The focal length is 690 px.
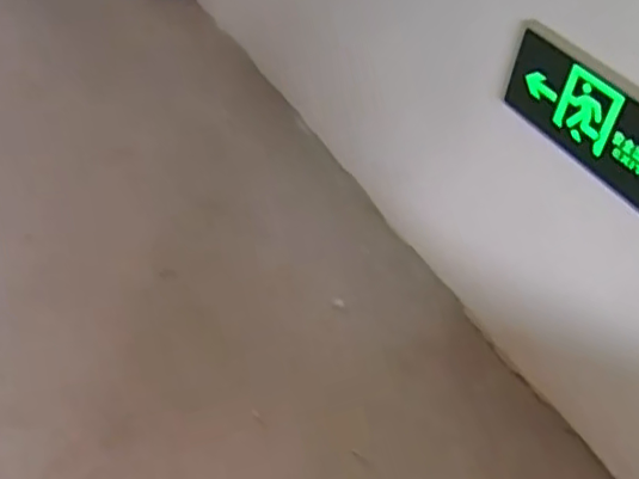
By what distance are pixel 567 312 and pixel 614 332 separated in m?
0.096

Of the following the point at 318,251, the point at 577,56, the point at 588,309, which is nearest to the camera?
the point at 577,56

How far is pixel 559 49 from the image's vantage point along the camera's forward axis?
0.995 metres

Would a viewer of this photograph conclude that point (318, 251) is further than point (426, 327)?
Yes

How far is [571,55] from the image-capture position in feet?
3.205

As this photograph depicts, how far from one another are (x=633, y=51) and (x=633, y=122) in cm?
9.5

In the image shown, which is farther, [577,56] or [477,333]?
[477,333]

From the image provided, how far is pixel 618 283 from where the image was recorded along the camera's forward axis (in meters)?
1.228

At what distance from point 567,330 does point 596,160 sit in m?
0.443

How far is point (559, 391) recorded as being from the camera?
135.8cm

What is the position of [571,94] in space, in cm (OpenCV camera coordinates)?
(35.7, -20.6, 99.3)

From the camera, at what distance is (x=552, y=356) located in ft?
4.477

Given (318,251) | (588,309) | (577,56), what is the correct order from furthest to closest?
(318,251) → (588,309) → (577,56)

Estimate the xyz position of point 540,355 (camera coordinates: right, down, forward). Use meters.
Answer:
(0.431, 0.226, 1.386)

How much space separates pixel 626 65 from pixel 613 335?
54.6 cm

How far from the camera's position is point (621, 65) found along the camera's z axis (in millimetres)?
914

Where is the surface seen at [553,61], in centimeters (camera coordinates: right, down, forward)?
(34.4, -26.3, 102.7)

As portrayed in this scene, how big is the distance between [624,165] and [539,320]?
19.44 inches

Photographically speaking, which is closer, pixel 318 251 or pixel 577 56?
pixel 577 56

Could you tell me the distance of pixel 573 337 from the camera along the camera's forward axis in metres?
1.328

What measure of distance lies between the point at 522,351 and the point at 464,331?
0.421 feet

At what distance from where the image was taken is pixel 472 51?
66.36 inches

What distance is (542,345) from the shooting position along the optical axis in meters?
1.380
